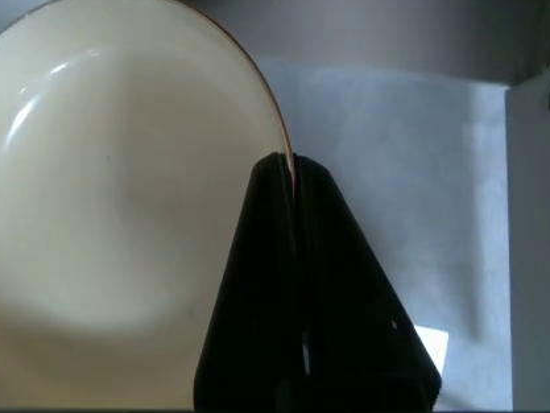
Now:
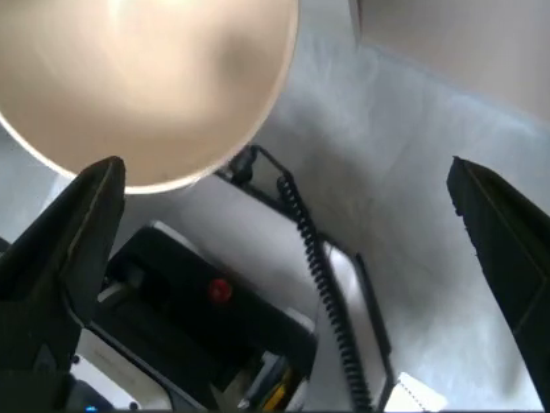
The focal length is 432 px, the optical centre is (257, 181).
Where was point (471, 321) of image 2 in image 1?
[418, 281]
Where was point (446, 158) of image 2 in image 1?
[333, 134]
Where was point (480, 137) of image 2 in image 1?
[356, 102]
